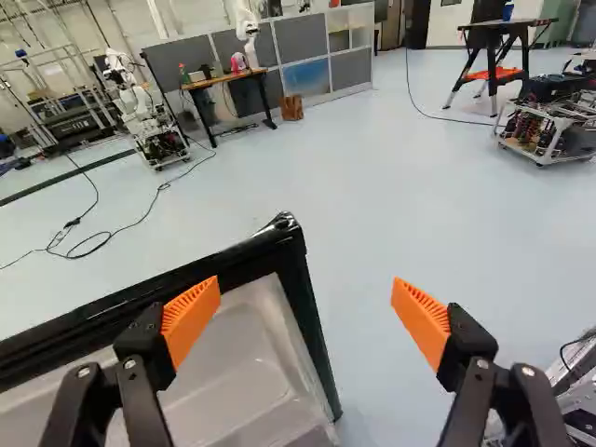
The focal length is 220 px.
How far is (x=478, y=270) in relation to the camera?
107.0cm

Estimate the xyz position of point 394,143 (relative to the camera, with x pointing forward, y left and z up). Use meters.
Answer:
(2.262, -0.886, 0.914)

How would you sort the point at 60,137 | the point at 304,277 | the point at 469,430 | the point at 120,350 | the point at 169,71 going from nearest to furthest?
1. the point at 469,430
2. the point at 120,350
3. the point at 304,277
4. the point at 169,71
5. the point at 60,137

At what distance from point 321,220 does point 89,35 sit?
630.1 cm

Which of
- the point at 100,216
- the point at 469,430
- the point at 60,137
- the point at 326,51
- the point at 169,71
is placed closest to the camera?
the point at 469,430

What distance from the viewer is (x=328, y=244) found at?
4.419ft

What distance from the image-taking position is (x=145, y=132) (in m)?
2.474

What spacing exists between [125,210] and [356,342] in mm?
2328

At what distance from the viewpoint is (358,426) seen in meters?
0.695

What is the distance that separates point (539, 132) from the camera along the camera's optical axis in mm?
1551

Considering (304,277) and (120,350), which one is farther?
(304,277)

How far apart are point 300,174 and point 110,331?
201.4cm

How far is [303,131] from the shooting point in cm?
296.1

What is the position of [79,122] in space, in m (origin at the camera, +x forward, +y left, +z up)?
(4.243, 4.514, 2.198)

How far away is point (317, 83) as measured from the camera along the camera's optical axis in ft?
11.860

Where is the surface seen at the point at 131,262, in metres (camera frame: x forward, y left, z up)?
(1.483, 1.185, -0.194)

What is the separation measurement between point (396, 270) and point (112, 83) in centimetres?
294.5

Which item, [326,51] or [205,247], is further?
[326,51]

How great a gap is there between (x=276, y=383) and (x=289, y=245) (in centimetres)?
17.6

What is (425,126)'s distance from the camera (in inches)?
98.43

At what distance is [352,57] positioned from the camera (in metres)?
3.629

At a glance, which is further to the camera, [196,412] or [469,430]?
[196,412]

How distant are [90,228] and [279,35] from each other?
3.318 m
